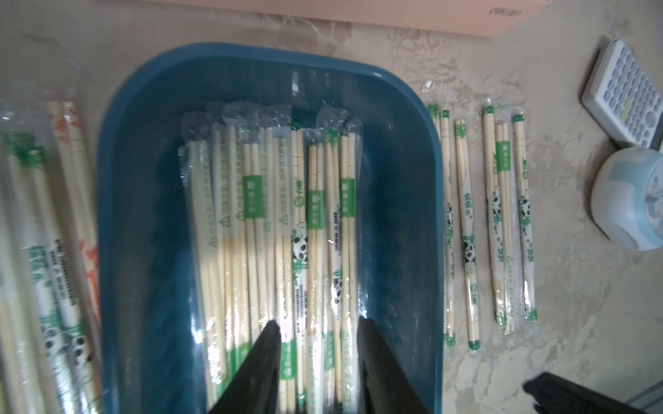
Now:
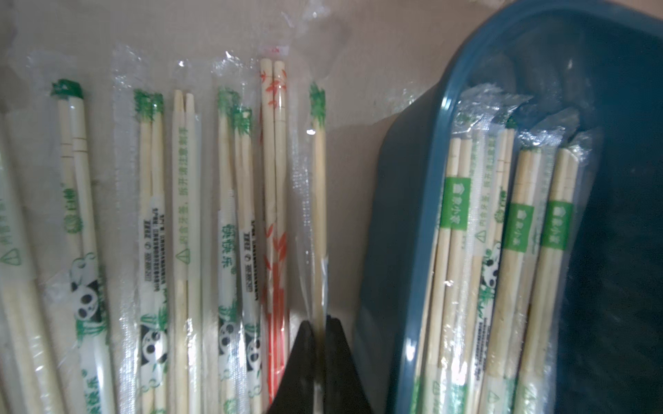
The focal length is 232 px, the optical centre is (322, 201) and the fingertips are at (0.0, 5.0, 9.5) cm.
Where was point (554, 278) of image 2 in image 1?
[351, 241]
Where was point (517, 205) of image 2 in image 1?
[312, 191]
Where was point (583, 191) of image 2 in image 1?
[364, 166]
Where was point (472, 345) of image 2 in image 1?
[293, 308]
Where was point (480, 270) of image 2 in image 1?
[290, 247]
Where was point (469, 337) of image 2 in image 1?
[289, 303]
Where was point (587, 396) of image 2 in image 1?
[388, 329]
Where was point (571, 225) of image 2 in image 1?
[355, 196]
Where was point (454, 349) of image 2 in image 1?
[268, 314]
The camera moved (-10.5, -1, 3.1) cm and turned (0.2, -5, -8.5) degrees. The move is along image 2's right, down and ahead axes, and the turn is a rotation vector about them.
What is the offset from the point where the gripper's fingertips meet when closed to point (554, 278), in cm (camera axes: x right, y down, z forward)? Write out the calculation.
Match in image 1: (351, 241)
Lens distortion: small
With the camera's turn undone = (351, 241) rotated by (-0.2, 5, 8.5) degrees = (365, 248)
Disparity in x = 365 - 554 = -189 px
Pixels from centre = 365 - 322 = 43 px
Depth = (focal length * move right - pixels from centre * move ahead) / disparity = (232 * (-10.5) - 43 * 3.1) / (-189) = (-2436 - 133.3) / (-189) = -2569.3 / (-189) = 13.6 cm
Right of the camera: about 13.6 cm
Down from the camera: about 4.2 cm
From the fingertips = (right, down, depth) - fingertips = (13.6, 4.2, 13.6) - (0.0, 5.0, 9.5) = (13.6, -0.8, 4.1) cm
Between the fingers? no
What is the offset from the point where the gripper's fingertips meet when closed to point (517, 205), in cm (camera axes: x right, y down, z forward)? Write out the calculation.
Match in image 1: (312, 191)
Lens distortion: small
With the camera's turn undone = (312, 191) rotated by (-0.2, 5, 8.5) degrees = (334, 192)
Disparity in x = 334 - 517 = -183 px
Pixels from centre = 334 - 322 = 12 px
Depth = (focal length * move right - pixels from centre * move ahead) / disparity = (232 * (-10.5) - 12 * 3.1) / (-183) = (-2436 - 37.2) / (-183) = -2473.2 / (-183) = 13.5 cm
Right of the camera = (x - centre x) * depth / focal length = (517 - 322) * 13.5 / 232 = 11.3 cm
Down from the camera = (y - centre y) * depth / focal length = (205 - 201) * 13.5 / 232 = 0.2 cm
From the fingertips = (right, down, depth) - fingertips = (11.3, 0.2, 13.5) - (0.0, 5.0, 9.5) = (11.3, -4.8, 4.0) cm
Between the fingers? no
